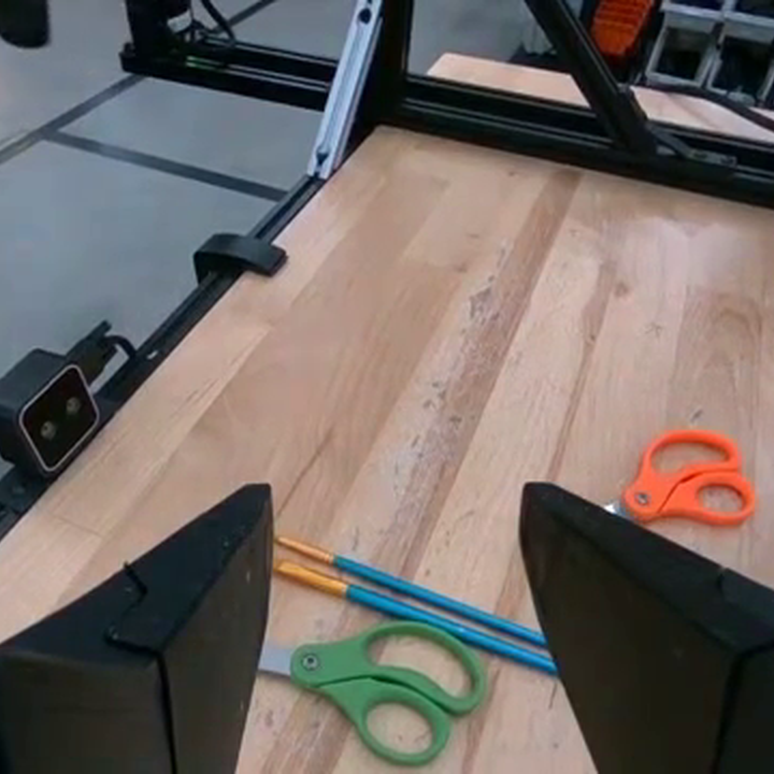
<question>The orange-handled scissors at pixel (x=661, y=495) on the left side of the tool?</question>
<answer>nope</answer>
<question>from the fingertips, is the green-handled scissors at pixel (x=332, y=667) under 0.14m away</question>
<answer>nope</answer>
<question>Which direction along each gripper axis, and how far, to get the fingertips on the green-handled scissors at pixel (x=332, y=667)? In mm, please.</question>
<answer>Shift 9mm left, 150mm down and 130mm forward.</answer>
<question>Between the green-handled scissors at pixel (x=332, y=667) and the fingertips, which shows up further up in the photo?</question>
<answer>The fingertips are further up in the photo.</answer>
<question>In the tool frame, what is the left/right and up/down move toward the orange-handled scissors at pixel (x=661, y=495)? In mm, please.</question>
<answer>Move the gripper 154mm right and 114mm down.</answer>
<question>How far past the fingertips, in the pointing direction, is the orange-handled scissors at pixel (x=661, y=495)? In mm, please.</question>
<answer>Roughly 208mm ahead of the tips.</answer>
